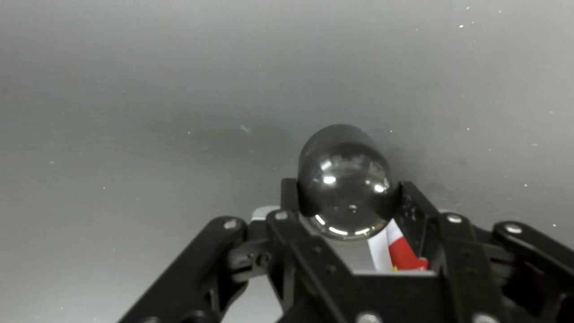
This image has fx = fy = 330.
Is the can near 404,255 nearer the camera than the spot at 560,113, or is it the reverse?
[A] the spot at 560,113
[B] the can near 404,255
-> B
